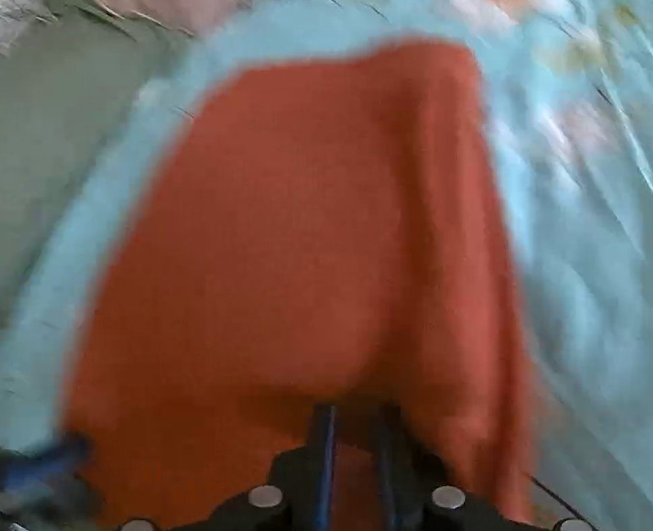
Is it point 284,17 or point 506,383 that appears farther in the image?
point 284,17

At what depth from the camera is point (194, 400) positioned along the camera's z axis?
0.15 meters

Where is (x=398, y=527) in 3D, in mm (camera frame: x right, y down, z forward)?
(13, 49, 67)

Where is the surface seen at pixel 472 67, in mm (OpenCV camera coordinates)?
(68, -97, 177)

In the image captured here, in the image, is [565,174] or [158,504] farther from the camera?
[565,174]

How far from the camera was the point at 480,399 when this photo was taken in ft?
0.32

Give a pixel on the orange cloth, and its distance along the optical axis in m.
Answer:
(303, 216), 0.164 m

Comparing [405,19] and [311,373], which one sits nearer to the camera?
[311,373]

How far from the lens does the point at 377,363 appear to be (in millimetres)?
119

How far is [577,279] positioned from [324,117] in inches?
5.57

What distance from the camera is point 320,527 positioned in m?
0.07

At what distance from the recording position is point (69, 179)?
49.4 centimetres

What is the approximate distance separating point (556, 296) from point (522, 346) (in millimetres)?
30

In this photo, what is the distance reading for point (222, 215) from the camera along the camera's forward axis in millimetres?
192

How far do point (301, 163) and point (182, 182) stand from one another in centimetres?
8.7

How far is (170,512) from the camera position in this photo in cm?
13.0

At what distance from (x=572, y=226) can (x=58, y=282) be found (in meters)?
0.45

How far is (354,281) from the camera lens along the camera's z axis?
137 mm
